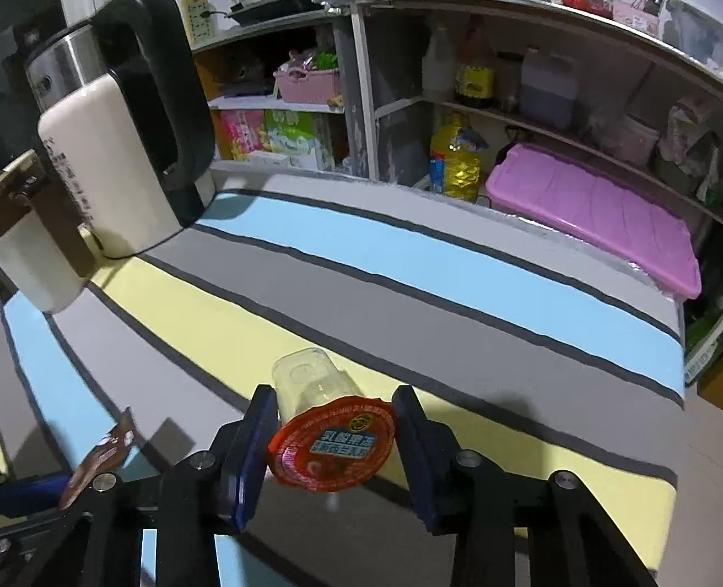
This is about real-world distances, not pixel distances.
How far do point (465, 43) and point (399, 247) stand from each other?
87.3cm

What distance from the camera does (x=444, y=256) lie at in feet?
0.690

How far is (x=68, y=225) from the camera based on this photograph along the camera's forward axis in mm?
178

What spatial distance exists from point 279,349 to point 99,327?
151mm

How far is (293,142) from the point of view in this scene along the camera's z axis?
1036 millimetres

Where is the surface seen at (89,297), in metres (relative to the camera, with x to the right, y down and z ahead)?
(-0.230, 0.000, 0.221)

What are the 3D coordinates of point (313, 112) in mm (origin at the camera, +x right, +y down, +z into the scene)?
(-132, -542, 899)

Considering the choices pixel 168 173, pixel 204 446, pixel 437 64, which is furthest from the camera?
pixel 437 64

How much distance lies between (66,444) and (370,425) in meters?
0.190

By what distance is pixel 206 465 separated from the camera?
0.227 ft

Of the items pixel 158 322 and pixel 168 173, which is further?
pixel 168 173

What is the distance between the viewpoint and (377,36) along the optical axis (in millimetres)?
666

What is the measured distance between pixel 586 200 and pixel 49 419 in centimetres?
89.3

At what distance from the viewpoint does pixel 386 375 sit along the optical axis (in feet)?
0.524

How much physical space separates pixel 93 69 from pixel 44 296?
200mm

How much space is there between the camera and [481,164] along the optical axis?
0.996 metres

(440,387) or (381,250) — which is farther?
(381,250)

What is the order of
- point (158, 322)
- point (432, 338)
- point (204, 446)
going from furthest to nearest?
point (158, 322) > point (432, 338) > point (204, 446)

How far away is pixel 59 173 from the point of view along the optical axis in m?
0.180

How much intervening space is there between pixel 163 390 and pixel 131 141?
19.2 cm

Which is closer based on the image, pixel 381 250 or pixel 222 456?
pixel 222 456

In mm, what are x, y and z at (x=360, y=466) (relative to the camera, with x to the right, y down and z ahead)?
(1, 60, 108)

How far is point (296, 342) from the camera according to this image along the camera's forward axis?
177 millimetres
